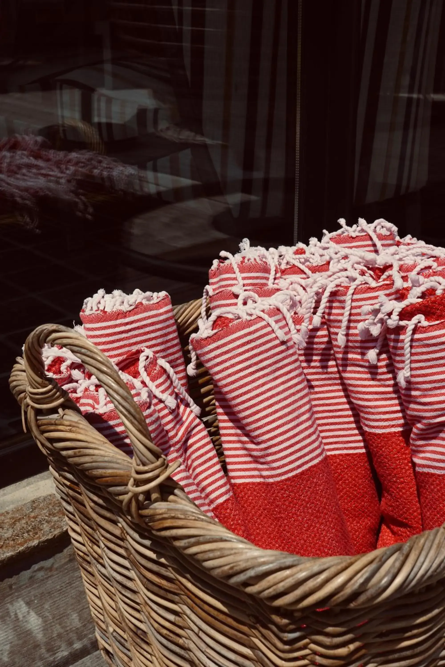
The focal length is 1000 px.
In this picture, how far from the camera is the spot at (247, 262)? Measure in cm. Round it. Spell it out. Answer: One hundred twenty-three centimetres
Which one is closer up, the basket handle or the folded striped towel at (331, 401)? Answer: The basket handle
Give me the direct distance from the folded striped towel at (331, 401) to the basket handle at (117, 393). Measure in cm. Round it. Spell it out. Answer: Thirty-nine centimetres
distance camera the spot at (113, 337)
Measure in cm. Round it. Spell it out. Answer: One hundred fifteen centimetres
